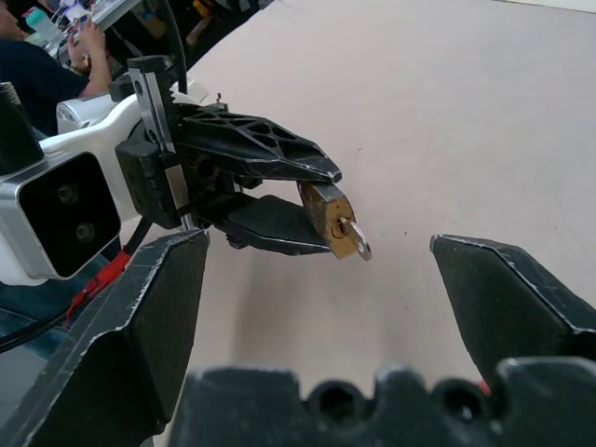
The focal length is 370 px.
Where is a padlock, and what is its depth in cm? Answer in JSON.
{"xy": [326, 213], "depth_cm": 12.3}
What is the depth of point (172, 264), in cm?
7.6
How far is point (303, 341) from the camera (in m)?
0.207
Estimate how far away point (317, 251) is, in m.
0.137
